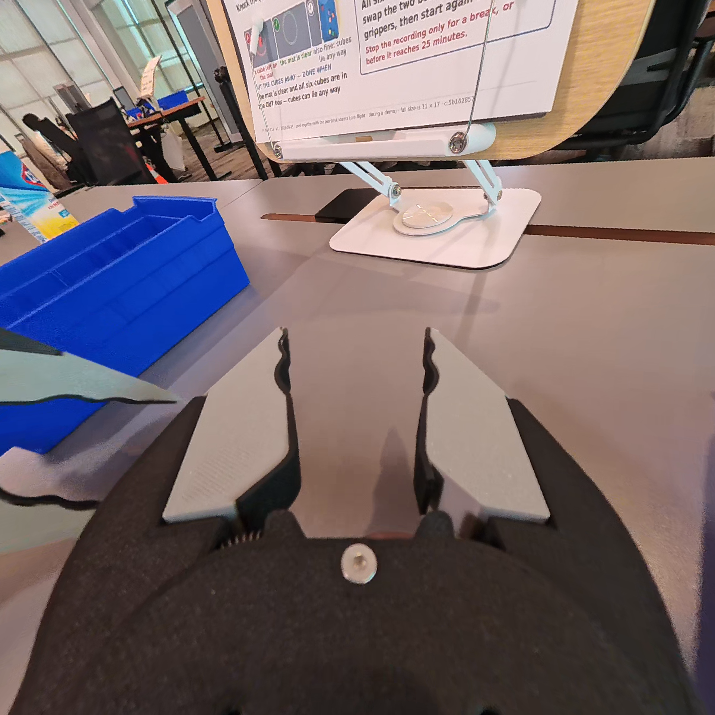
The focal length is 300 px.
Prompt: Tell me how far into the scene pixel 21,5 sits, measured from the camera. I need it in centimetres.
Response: 461.5cm.

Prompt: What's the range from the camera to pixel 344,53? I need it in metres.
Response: 0.224m.

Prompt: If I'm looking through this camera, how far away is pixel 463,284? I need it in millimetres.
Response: 287mm.

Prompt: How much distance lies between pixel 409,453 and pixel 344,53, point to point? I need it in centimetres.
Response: 29.3cm.

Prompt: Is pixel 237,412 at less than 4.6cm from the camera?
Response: No.

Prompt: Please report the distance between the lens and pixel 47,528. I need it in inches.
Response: 5.7in.

